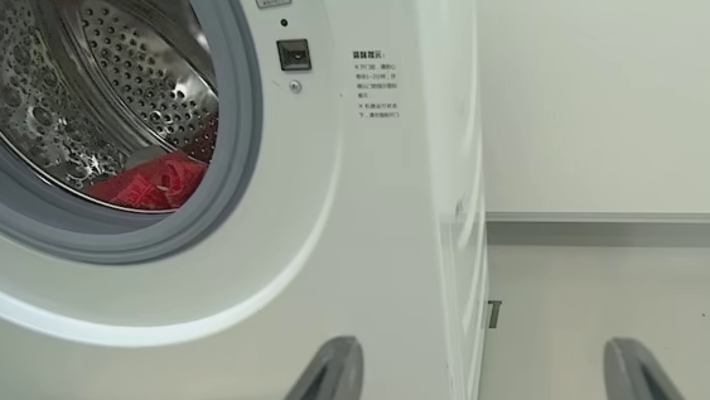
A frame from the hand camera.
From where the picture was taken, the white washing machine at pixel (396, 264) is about 479 mm away.
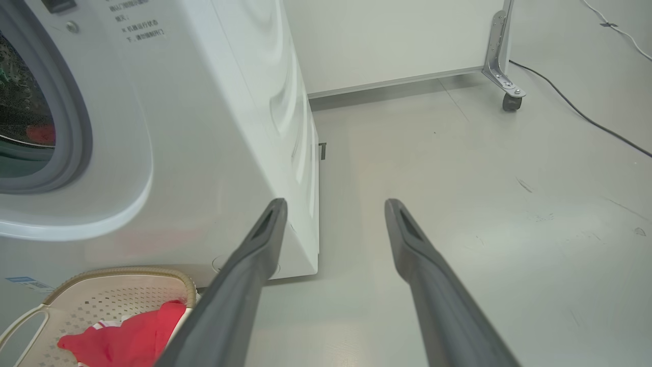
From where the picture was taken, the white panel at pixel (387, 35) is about 673 mm away.
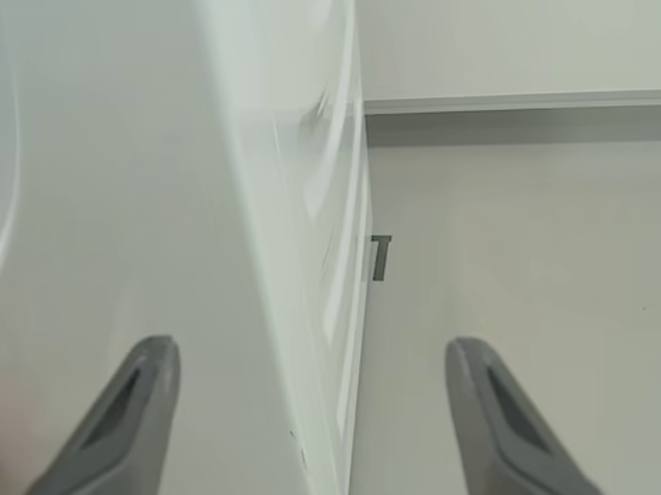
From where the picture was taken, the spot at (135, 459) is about 80 mm away.
